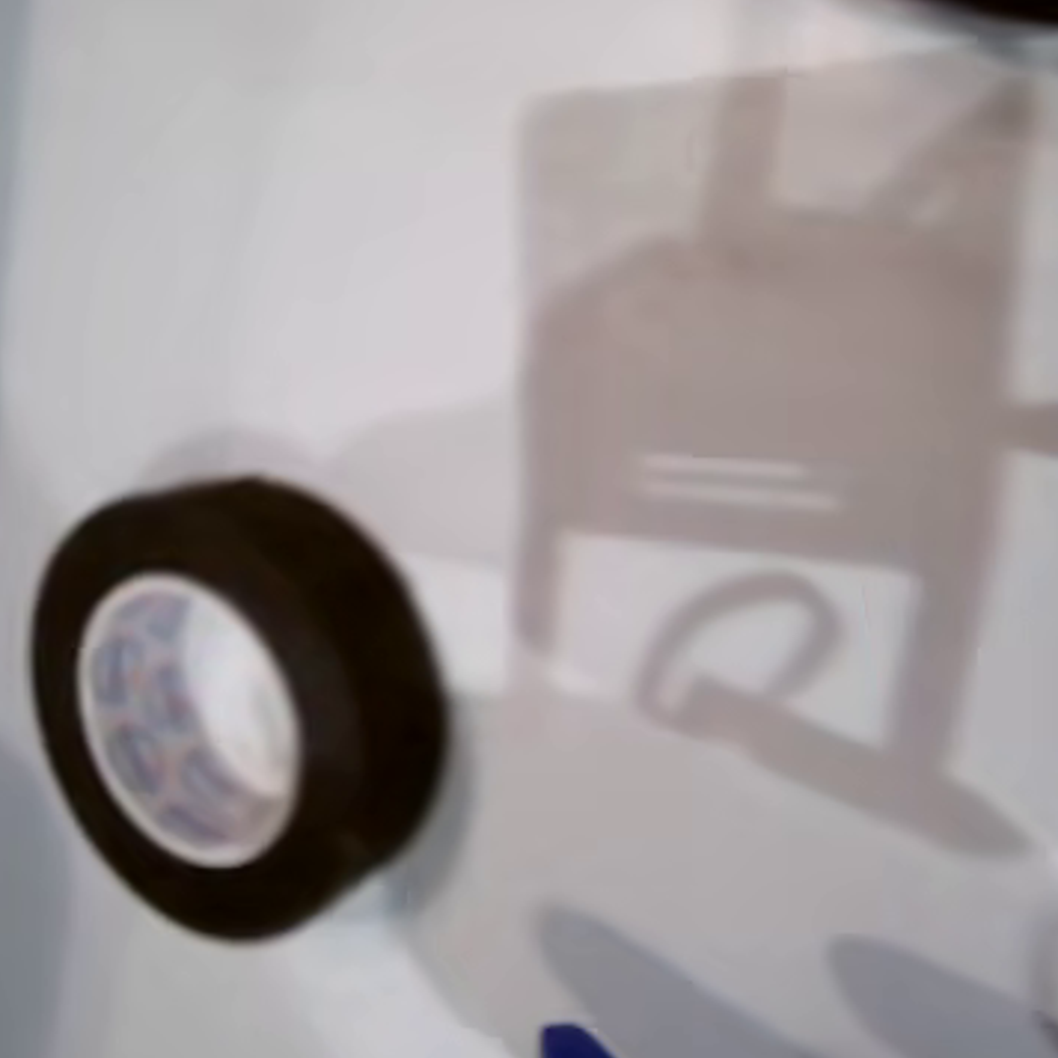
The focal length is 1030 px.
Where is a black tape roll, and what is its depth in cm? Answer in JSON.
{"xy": [176, 592], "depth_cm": 15.6}
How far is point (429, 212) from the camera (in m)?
0.14
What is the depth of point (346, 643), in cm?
14.3
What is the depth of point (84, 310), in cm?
18.4
